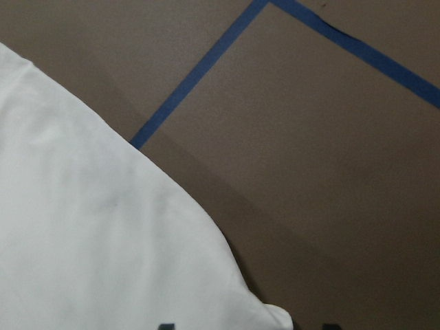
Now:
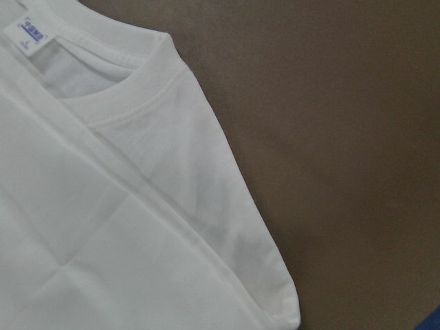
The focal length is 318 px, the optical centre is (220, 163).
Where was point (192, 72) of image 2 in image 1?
out of view
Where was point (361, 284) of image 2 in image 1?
out of view
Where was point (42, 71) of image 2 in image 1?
out of view
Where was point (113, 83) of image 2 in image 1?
out of view
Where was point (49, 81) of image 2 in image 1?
out of view
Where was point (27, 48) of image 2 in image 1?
out of view
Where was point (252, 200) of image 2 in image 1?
out of view
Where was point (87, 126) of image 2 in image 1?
out of view
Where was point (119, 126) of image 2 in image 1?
out of view
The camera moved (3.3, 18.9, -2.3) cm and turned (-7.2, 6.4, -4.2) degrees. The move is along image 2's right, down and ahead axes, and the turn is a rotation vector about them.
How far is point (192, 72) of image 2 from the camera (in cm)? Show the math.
Match in image 1: out of view, so can't triangulate
Depth by eye ≈ 20.4 cm
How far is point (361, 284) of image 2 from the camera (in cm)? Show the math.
Match in image 1: out of view, so can't triangulate
Depth by eye ≈ 18.0 cm
